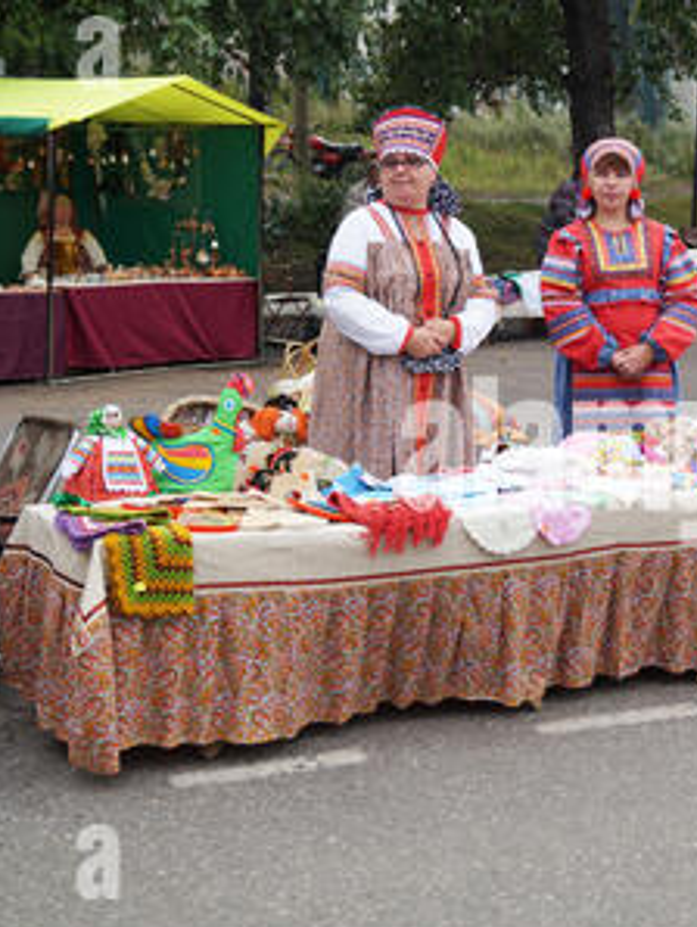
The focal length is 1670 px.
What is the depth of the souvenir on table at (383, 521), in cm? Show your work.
Edges: (329, 505), (451, 512)
Real size ≈ 36.8 cm
Size in the image = √((451 − 329)² + (512 − 505)²) = 122 px
Depth = focal length × real size ÷ size in the image = 1670 × 36.8 ÷ 122 = 503.7 cm
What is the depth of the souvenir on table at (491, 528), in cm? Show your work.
Edges: (460, 523), (537, 523)
Real size ≈ 24.0 cm
Size in the image = 537 − 460 = 77 px
Depth = focal length × real size ÷ size in the image = 1670 × 24.0 ÷ 77 = 520.5 cm
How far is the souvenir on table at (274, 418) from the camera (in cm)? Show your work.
Edges: (248, 420), (308, 420)
Real size ≈ 23.3 cm
Size in the image = 308 − 248 = 60 px
Depth = focal length × real size ÷ size in the image = 1670 × 23.3 ÷ 60 = 648.5 cm
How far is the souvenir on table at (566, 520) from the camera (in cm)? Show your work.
Edges: (533, 515), (592, 515)
Real size ≈ 18.4 cm
Size in the image = 592 − 533 = 59 px
Depth = focal length × real size ÷ size in the image = 1670 × 18.4 ÷ 59 = 520.8 cm
